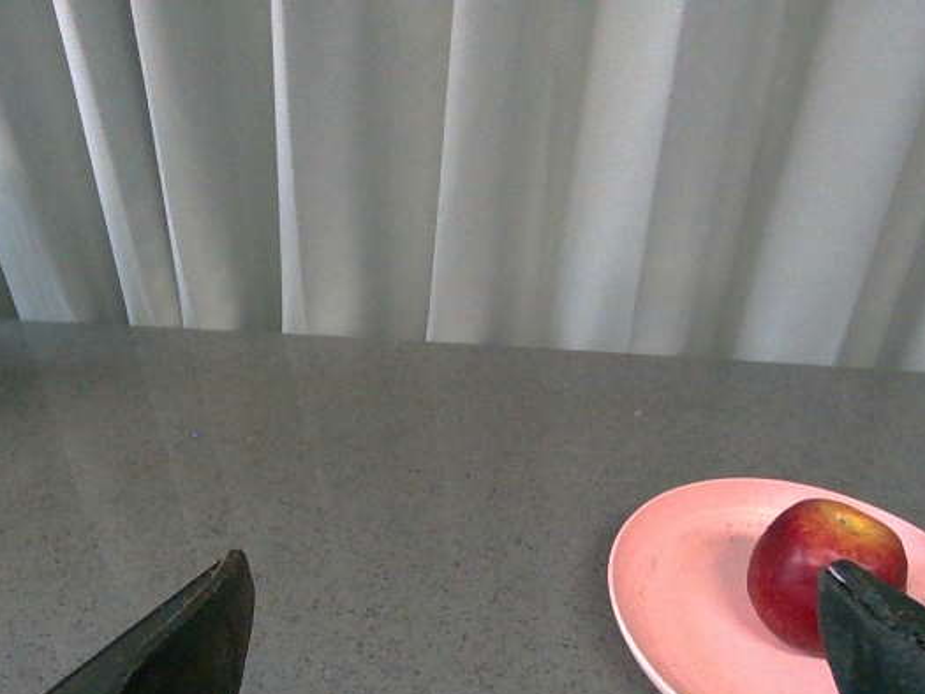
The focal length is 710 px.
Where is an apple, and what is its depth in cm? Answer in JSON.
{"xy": [814, 532], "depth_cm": 36.7}
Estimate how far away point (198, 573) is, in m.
0.44
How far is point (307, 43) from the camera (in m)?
0.58
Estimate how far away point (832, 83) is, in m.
0.57
